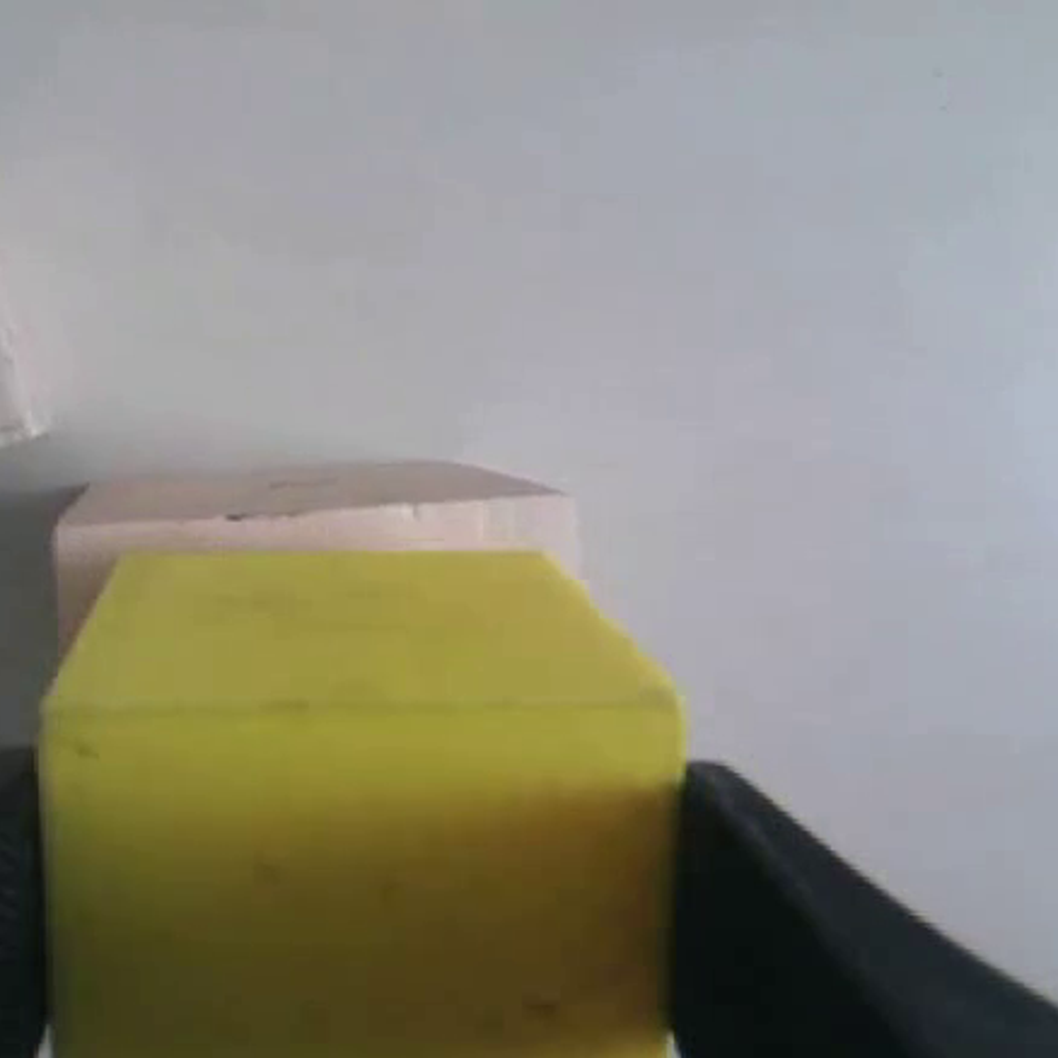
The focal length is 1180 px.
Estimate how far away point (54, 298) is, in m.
0.24
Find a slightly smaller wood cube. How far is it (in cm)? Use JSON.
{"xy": [353, 506], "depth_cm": 18.2}
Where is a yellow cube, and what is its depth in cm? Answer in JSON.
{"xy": [358, 786], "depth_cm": 10.9}
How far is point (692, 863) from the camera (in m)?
0.10
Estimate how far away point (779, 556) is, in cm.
27.3
